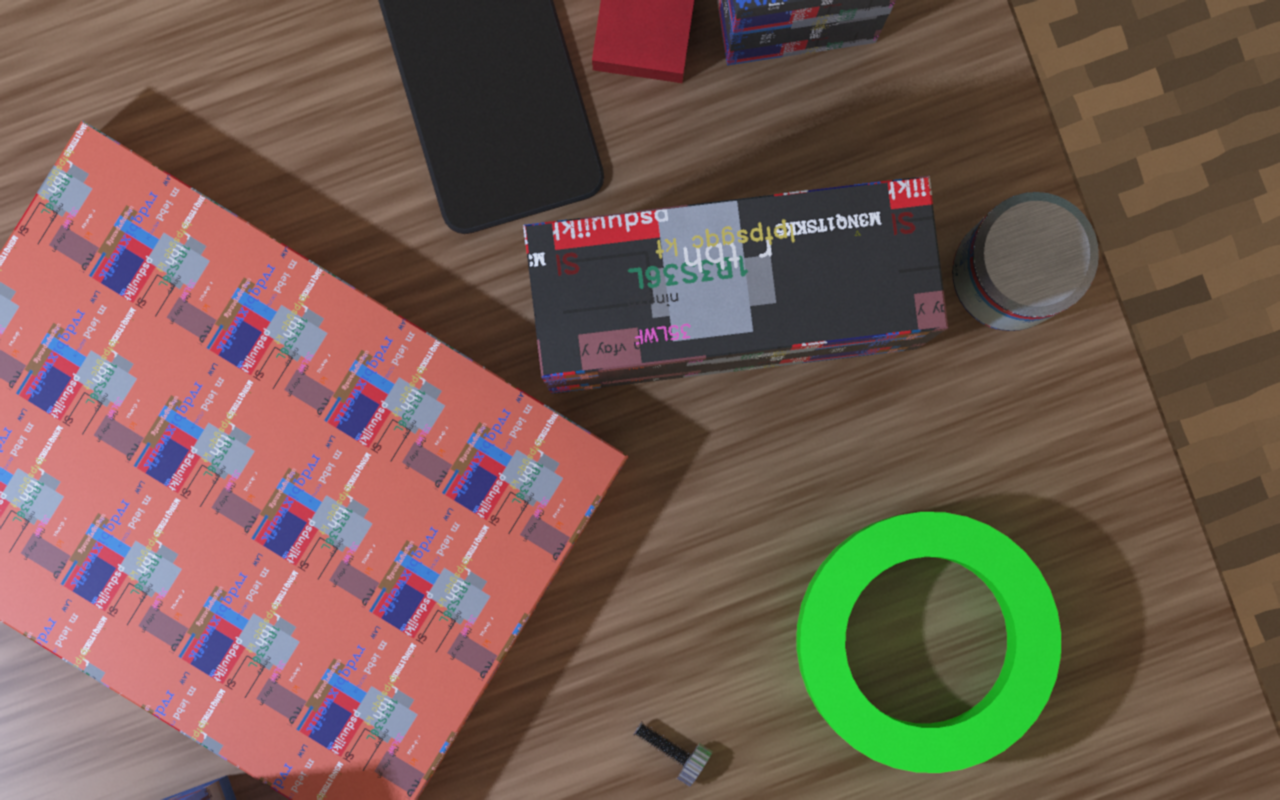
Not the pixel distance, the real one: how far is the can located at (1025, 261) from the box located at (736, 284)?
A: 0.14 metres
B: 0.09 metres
A
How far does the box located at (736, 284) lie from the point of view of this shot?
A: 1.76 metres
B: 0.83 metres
A
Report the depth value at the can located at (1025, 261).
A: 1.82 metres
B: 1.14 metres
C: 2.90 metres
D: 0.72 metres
A
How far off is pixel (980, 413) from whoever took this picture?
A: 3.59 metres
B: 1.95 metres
B
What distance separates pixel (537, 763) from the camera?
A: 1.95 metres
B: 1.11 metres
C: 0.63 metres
A
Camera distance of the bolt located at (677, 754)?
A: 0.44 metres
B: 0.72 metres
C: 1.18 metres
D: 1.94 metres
D
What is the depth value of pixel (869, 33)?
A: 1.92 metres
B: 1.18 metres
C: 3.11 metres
A
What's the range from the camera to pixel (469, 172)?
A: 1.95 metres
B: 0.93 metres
A
